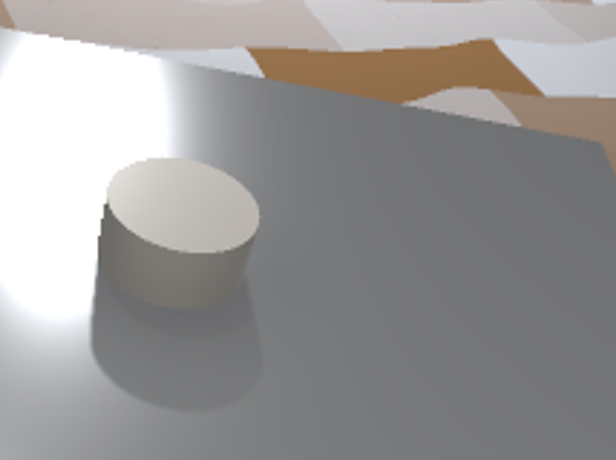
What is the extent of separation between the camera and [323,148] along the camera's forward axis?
52.6cm

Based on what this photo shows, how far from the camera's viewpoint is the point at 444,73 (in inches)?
24.39

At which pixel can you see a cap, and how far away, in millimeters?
(177, 231), 405 millimeters

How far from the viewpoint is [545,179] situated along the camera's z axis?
55.4 cm

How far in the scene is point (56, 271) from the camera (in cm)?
41.3

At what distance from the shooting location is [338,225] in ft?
1.579

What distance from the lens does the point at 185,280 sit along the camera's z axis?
406mm

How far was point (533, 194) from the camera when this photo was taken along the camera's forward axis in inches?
21.30

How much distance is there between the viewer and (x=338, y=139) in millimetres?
535

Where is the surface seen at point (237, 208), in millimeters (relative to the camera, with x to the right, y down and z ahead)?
(-26, -8, 426)
